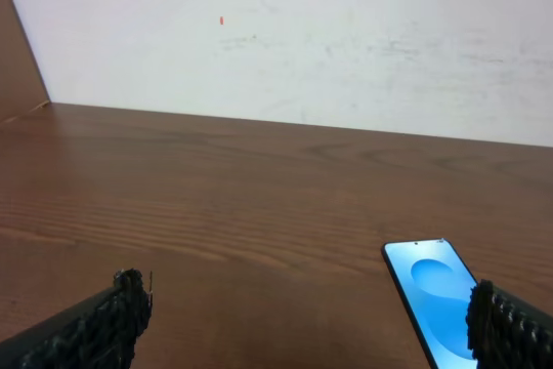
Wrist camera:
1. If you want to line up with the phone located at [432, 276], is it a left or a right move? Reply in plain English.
From the hand's current position, the phone located at [432, 276] is to the right.
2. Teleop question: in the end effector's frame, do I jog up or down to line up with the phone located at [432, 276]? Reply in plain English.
For pointing at the phone located at [432, 276], the required vertical shift in gripper coordinates is down.
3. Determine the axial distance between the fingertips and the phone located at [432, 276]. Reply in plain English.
The approach-axis offset between the TCP and the phone located at [432, 276] is 0.171 meters.
